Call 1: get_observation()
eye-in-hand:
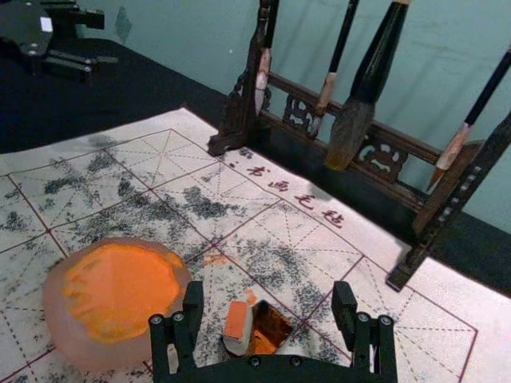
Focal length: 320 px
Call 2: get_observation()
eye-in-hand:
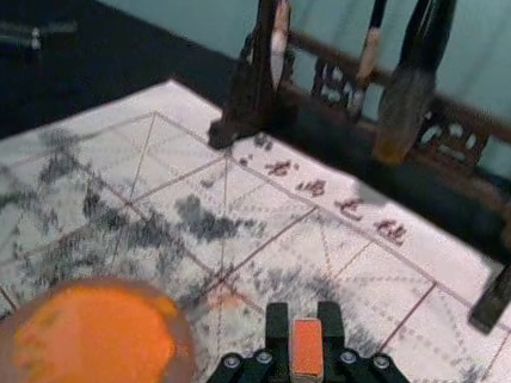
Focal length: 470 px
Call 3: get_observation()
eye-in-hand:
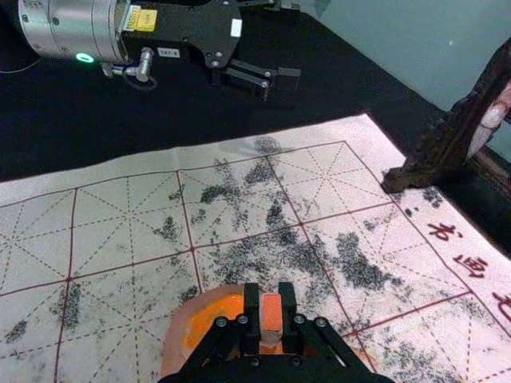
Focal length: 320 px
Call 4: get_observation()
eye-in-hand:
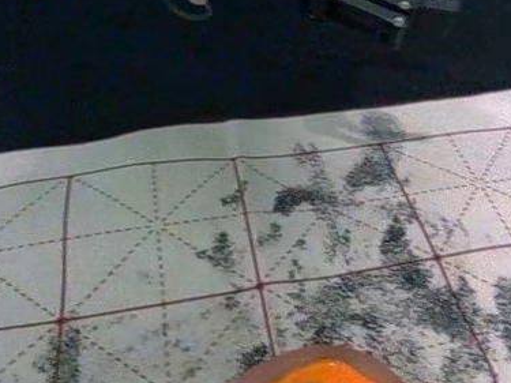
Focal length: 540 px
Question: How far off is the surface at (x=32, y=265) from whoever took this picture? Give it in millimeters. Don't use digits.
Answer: two hundred ninety-four millimetres

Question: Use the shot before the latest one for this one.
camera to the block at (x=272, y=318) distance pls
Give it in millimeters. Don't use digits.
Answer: one hundred forty-six millimetres

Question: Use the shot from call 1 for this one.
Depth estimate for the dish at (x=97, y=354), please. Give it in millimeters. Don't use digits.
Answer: one hundred eighty-four millimetres

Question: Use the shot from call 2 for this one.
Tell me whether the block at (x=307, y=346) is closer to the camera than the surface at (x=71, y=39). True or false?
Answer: true

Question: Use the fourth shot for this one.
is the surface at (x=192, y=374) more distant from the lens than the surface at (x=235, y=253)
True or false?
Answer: false

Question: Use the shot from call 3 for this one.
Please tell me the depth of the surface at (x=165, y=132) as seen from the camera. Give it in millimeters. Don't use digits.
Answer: three hundred seventy-five millimetres

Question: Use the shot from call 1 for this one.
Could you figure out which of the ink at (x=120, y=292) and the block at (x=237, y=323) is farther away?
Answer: the ink

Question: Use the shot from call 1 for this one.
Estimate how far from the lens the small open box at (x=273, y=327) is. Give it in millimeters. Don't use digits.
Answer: one hundred ninety-six millimetres

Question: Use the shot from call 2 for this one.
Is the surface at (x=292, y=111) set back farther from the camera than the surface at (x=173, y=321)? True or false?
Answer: true

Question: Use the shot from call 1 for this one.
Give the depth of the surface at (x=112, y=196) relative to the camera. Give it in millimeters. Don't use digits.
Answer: three hundred eleven millimetres

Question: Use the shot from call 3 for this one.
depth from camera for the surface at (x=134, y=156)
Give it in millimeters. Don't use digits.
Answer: three hundred forty-three millimetres

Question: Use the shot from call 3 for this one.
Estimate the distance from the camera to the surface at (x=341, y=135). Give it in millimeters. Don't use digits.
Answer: three hundred seventy-eight millimetres

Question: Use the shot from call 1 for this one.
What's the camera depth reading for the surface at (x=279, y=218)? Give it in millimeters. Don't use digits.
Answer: three hundred sixteen millimetres

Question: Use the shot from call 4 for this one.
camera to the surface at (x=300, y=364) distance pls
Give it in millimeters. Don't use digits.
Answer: two hundred thirty millimetres

